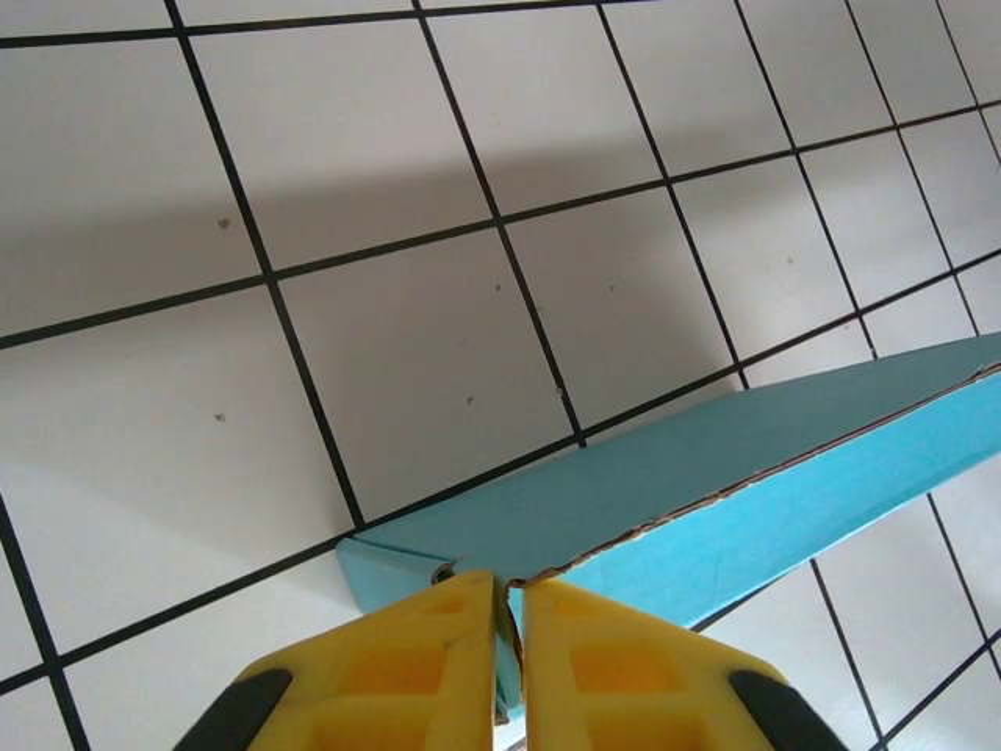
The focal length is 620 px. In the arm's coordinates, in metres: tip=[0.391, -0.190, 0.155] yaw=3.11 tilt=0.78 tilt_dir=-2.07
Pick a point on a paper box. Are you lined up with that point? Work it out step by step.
Paper box: pixel (679, 515)
Going straight down, the gripper lands at: (350, 555)
Error right in the picture ≈ 0.038 m
Error up in the picture ≈ 0.013 m
Picture right, in the arm's axes = (cos(yaw), sin(yaw)) = (cos(3.11), sin(3.11)) = (-1.000, 0.032)
Picture up, in the arm's axes = (-sin(yaw), cos(yaw)) = (-0.032, -1.000)
Move = error right * picture right + error up * picture up = 0.038 * (-1.000, 0.032) + 0.013 * (-0.032, -1.000) = (-0.038, -0.012) m
New position = tip + move = (0.391, -0.190) + (-0.038, -0.012) = (0.353, -0.202) m
Distance to move = sqrt((-0.038)^2 + (-0.012)^2) = 0.040 m
Lined up (within 0.02 m)? 0.040 >= 0.02, so no
